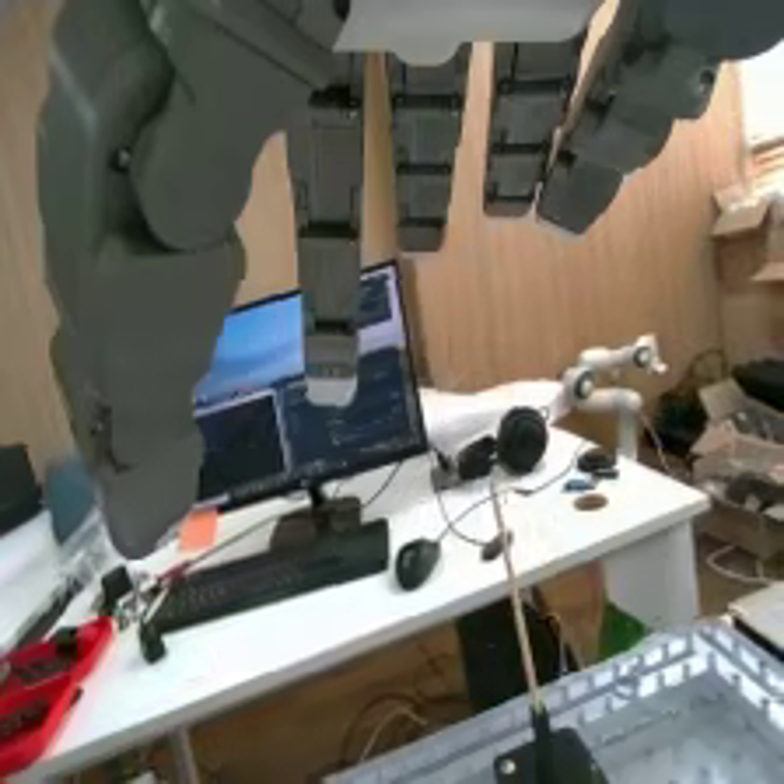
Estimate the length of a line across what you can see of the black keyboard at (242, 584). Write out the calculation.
True size ≈ 42.3 cm
Edges: (163, 607), (385, 544)
Size in pixels = √((385 − 163)² + (607 − 544)²) = 231 px
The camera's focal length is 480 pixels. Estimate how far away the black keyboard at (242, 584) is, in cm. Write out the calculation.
Distance = focal length × true size ÷ size in pixels = 480 × 42.3 ÷ 231 = 87.9 cm
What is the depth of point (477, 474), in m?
1.07
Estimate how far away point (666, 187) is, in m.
2.90
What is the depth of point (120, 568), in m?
1.00
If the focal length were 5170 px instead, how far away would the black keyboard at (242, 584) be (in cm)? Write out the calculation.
Distance = focal length × true size ÷ size in pixels = 5170 × 42.3 ÷ 231 = 946.7 cm
